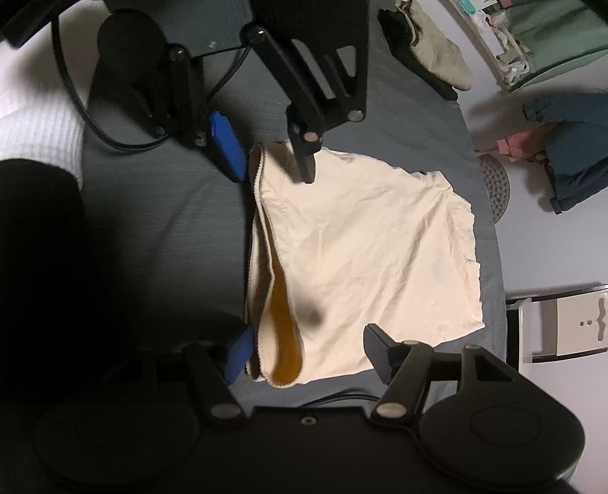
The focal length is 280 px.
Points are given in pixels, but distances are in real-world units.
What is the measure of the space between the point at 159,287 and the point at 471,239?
1.298 ft

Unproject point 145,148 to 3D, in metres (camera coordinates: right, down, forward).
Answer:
(-0.093, -0.065, 0.130)

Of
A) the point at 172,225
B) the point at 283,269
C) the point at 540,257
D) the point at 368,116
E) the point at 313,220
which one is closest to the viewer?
the point at 172,225

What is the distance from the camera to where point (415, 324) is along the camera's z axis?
9.69 inches

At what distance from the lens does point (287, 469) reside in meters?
0.039

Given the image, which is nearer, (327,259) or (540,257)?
(327,259)

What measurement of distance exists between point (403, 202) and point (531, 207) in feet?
4.976

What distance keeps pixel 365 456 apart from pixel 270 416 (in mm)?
23

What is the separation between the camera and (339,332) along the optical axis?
18.5cm

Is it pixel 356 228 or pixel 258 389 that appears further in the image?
pixel 356 228

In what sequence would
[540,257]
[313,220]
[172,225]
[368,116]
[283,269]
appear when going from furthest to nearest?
[540,257] → [368,116] → [313,220] → [283,269] → [172,225]

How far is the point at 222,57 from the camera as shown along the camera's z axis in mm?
166

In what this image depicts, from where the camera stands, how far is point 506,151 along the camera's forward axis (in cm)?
105.1

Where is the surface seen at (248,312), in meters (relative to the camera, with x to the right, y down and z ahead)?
(-0.034, 0.028, 0.152)

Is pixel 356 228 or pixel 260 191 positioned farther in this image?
pixel 356 228

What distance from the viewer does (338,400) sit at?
0.185 meters

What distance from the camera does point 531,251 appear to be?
48.31 inches

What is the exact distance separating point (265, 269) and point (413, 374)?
10.9cm

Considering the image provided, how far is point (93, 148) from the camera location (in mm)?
111

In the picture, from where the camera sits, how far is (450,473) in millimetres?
34

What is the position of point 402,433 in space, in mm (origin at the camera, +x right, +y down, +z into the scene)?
(19, 35, 48)

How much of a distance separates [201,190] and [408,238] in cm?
18.7

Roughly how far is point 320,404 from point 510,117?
5.647 feet
